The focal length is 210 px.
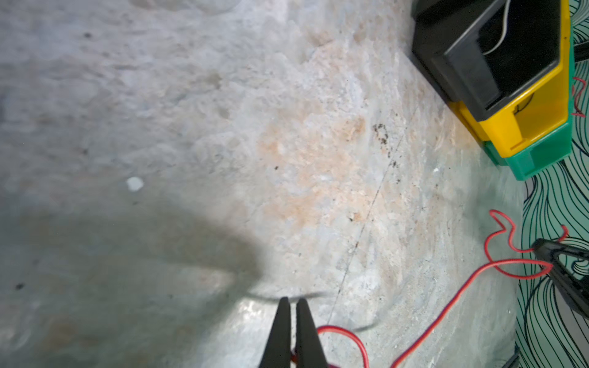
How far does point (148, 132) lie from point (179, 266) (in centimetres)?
5.2

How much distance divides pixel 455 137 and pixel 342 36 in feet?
0.70

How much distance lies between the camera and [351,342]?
152 millimetres

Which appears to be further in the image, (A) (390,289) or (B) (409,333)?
(B) (409,333)

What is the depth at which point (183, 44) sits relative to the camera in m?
0.09

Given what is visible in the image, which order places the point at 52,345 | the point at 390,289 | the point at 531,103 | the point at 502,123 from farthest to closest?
the point at 531,103 > the point at 502,123 > the point at 390,289 > the point at 52,345

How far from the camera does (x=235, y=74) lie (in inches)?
3.91

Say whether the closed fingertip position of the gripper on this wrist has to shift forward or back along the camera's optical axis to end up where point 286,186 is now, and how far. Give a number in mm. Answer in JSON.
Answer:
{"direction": "forward", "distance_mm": 23}

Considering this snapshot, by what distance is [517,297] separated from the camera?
50.9 cm

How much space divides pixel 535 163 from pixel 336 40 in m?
0.43

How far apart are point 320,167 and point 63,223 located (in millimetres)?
116

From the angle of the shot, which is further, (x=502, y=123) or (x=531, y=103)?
(x=531, y=103)

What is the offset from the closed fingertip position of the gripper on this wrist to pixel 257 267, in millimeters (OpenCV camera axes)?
(-17, -13, 14)

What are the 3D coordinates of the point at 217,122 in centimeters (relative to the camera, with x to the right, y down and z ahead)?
(-3.3, -2.9, 9.5)

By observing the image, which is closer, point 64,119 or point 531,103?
point 64,119

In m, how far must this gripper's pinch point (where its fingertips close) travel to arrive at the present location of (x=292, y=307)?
0.03

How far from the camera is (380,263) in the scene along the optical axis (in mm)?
172

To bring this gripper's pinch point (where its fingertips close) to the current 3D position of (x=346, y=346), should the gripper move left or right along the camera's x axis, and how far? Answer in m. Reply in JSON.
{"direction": "right", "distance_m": 0.042}

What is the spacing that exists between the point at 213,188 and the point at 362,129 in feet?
0.38

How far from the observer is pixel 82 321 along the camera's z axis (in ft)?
0.23

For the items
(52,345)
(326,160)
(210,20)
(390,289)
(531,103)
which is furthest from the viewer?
(531,103)

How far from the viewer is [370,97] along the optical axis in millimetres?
159

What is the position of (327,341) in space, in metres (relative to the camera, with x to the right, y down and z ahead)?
(0.025, 0.095, 0.138)

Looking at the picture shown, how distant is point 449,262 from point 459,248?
1.38 inches

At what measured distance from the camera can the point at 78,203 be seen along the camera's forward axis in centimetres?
7.0

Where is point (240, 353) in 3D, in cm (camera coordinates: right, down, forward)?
(-2.5, 7.7, 10.3)

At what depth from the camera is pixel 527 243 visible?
55.4cm
